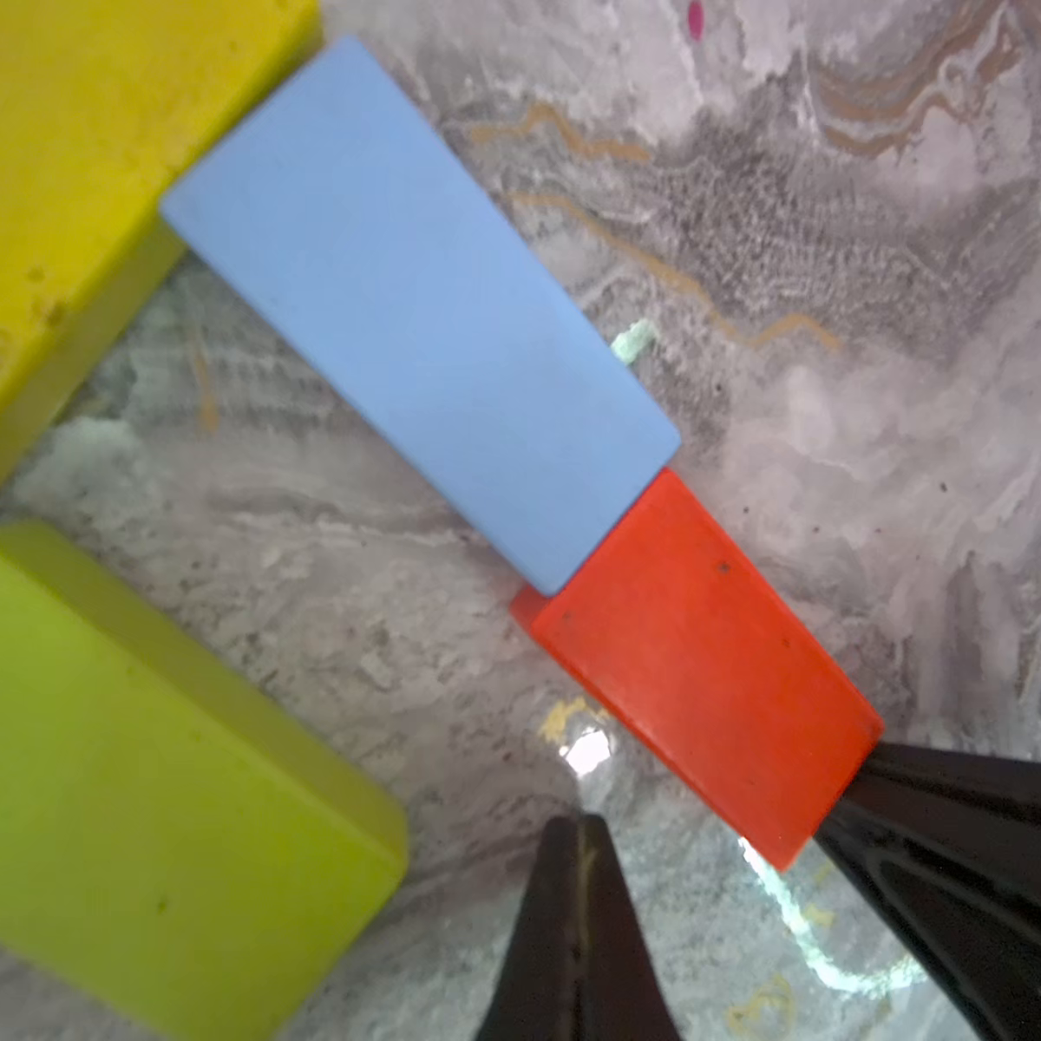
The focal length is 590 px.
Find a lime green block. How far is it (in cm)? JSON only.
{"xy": [19, 749], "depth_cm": 6.1}
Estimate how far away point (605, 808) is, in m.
0.100
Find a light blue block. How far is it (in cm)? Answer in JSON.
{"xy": [331, 207], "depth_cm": 6.5}
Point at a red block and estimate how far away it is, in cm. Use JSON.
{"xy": [666, 626], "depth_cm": 8.3}
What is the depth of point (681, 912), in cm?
10.7
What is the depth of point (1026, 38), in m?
0.115
